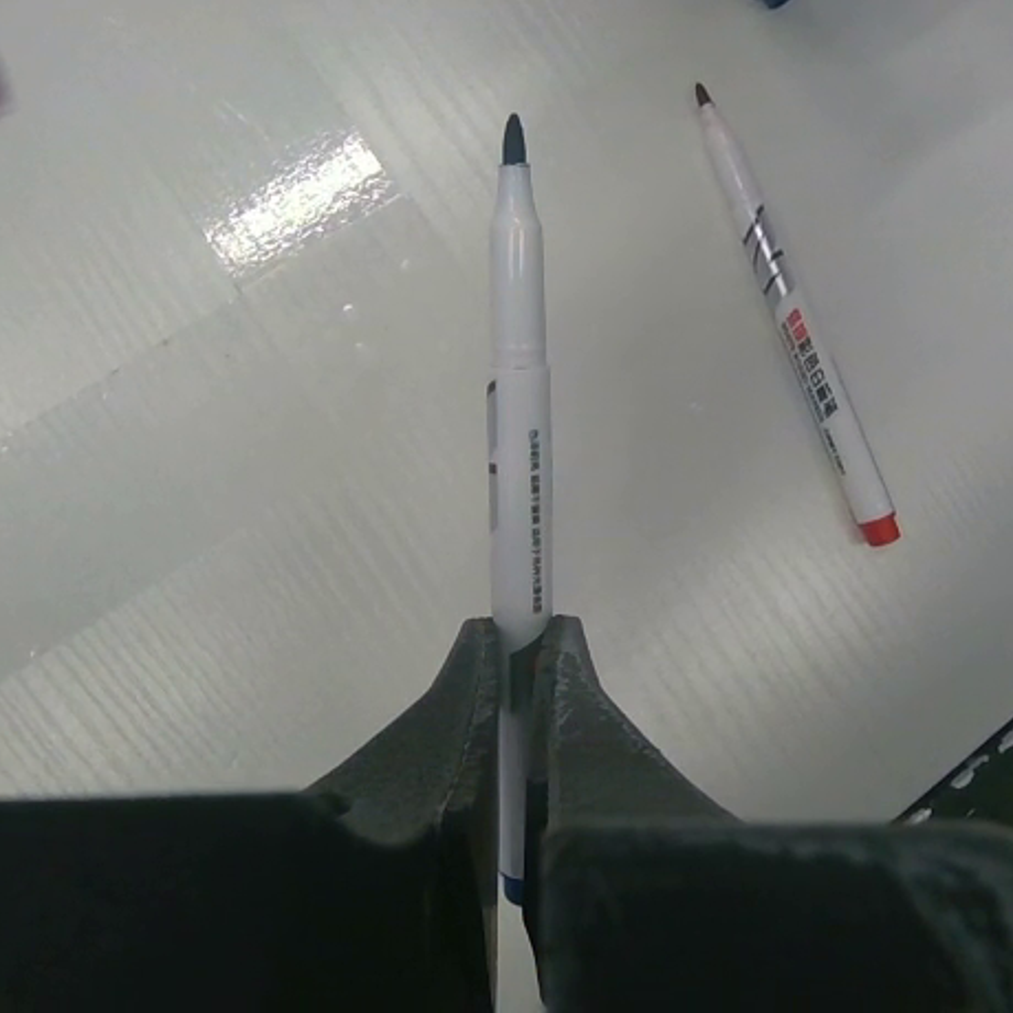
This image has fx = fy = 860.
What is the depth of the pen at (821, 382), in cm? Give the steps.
True span ≈ 13.4 cm
Edge pixels: (701, 87), (886, 542)
Span in the image = √((886 − 701)² + (542 − 87)²) = 491 px
Depth = focal length × true span / span in the image = 860 × 13.4 / 491 = 23.5 cm
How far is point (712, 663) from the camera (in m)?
0.228
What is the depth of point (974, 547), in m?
0.244
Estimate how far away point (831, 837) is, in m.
0.035
